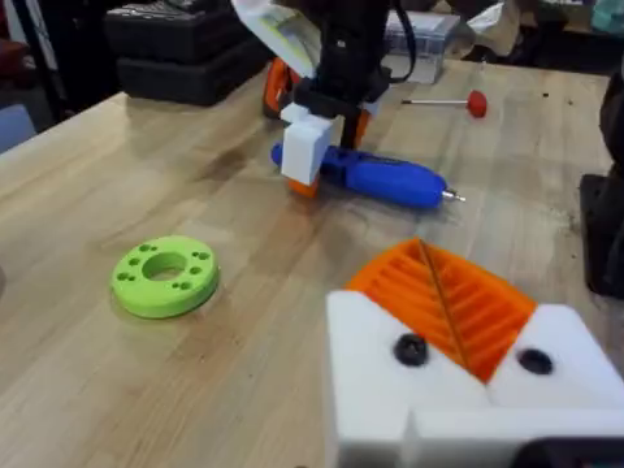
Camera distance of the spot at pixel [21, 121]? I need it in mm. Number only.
1387

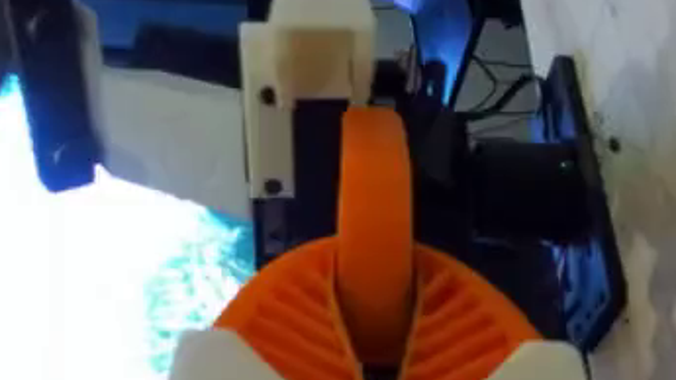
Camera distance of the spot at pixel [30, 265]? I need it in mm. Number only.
2678

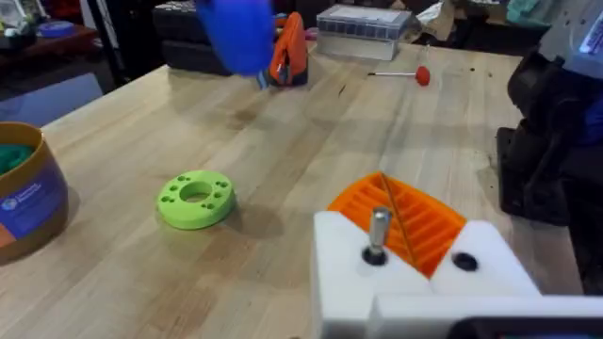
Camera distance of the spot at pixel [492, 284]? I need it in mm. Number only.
103

